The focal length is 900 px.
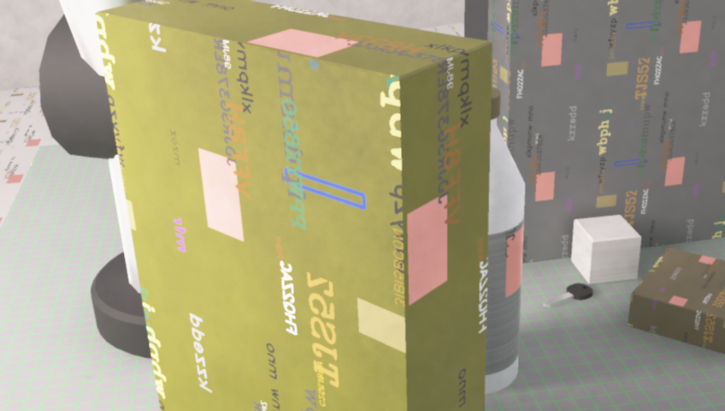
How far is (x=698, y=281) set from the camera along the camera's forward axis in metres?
0.662

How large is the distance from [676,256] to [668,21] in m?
0.179

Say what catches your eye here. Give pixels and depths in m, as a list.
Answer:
- key [570, 294]: 0.701 m
- block [605, 249]: 0.706 m

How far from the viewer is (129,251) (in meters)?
0.656

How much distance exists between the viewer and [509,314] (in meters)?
0.579

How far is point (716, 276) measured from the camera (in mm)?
666

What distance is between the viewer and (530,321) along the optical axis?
2.211 ft

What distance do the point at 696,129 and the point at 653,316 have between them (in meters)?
0.175

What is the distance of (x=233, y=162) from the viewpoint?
38.1 centimetres

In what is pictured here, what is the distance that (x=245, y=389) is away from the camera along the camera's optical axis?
43.8 centimetres

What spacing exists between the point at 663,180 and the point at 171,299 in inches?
17.93

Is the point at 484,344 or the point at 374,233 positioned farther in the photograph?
the point at 484,344

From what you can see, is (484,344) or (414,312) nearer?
(414,312)

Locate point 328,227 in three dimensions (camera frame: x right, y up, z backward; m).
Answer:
(-0.013, -0.009, -0.354)

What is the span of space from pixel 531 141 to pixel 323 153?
1.301 ft

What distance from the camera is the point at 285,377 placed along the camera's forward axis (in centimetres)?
41.1

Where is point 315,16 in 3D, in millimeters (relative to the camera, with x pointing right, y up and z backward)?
(-20, 80, -386)

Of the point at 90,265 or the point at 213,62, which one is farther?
the point at 90,265
